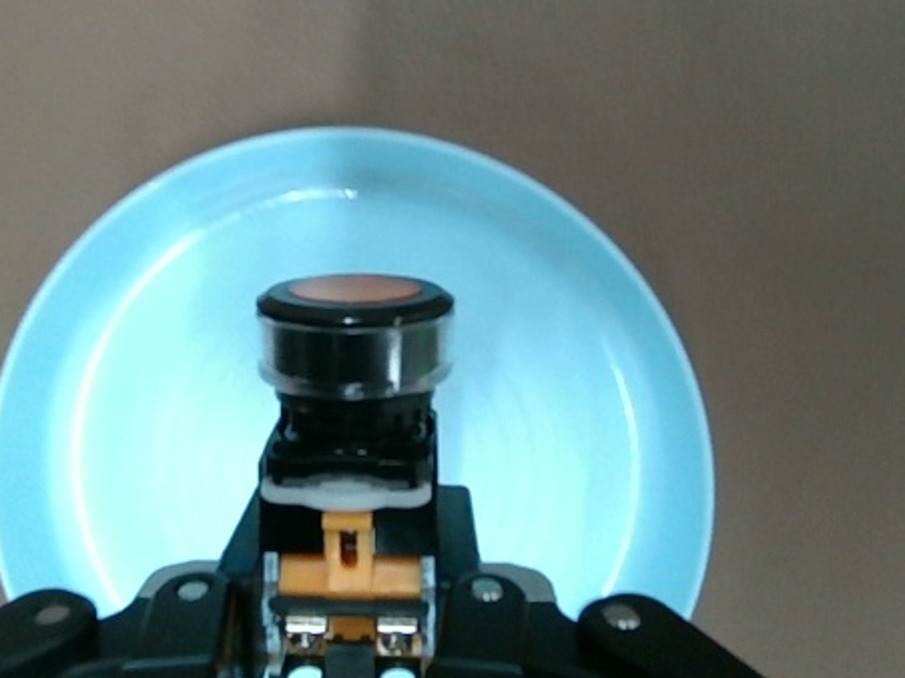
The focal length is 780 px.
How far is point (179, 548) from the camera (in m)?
0.211
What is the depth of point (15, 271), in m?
0.217
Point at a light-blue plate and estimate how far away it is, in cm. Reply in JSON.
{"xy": [121, 398], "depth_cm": 20.8}
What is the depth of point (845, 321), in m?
0.210
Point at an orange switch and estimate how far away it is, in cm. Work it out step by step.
Location: (354, 340)
Edge pixels: (263, 476), (434, 476)
Apparent size = 434 − 263 = 171 px
Physical size ≈ 2.7 cm
Distance = focal length × physical size ÷ apparent size = 780 × 2.7 ÷ 171 = 12.3 cm
